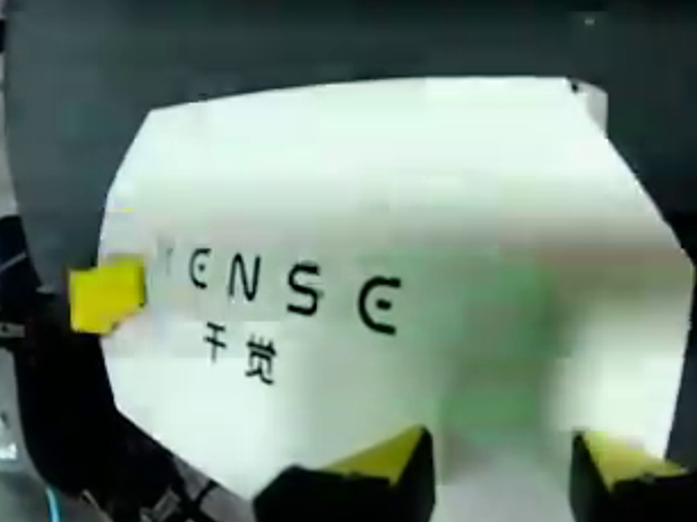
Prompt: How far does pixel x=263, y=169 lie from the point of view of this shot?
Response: 0.163 meters

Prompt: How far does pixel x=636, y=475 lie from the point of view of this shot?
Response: 0.071 meters

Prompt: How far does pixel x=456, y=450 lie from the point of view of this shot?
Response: 0.109 meters

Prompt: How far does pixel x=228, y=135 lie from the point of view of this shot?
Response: 0.176 meters

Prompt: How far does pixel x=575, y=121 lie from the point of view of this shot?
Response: 0.106 meters

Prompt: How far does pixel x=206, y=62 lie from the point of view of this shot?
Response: 0.230 meters

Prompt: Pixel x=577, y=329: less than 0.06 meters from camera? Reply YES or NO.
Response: NO

